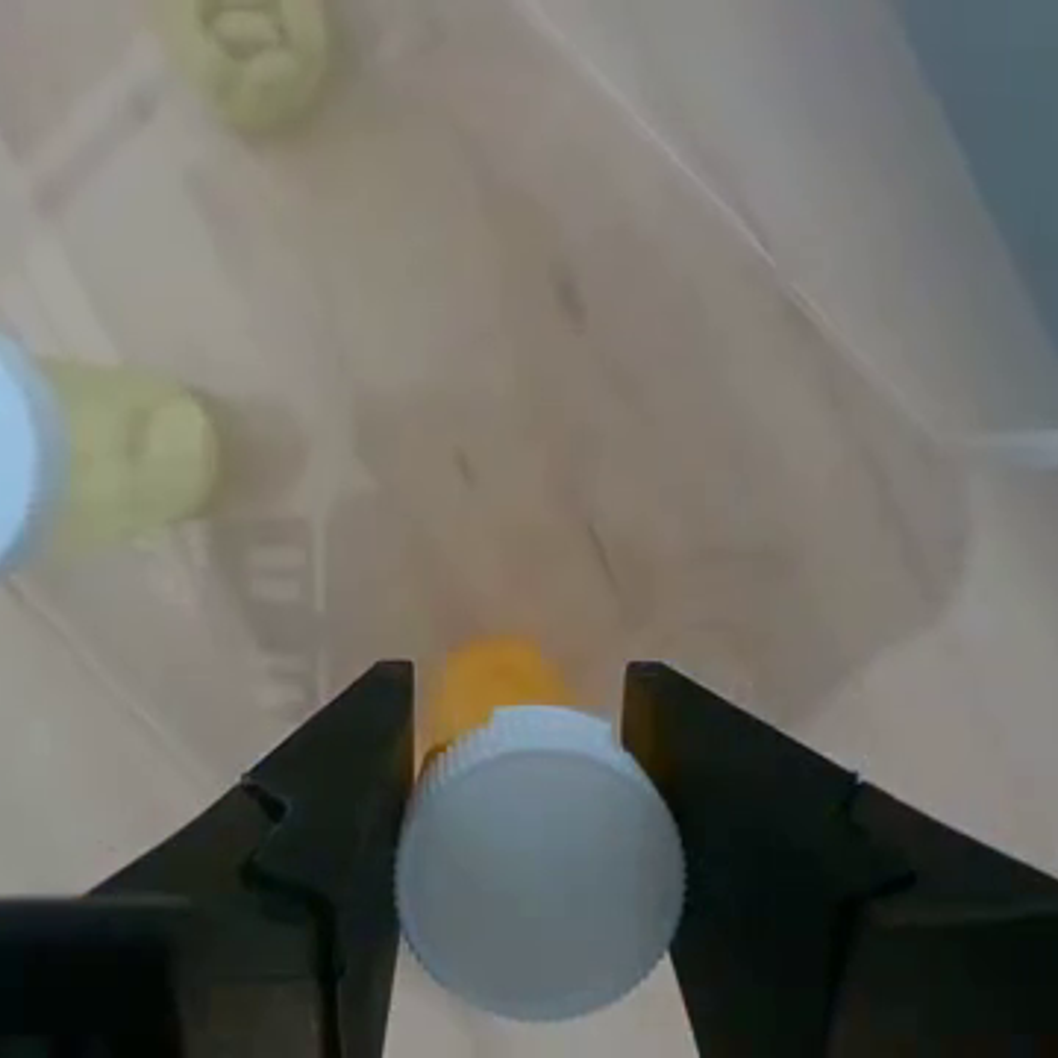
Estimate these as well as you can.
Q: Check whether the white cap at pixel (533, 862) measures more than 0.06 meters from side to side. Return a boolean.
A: false
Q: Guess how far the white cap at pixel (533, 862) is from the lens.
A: 82 millimeters from the camera.
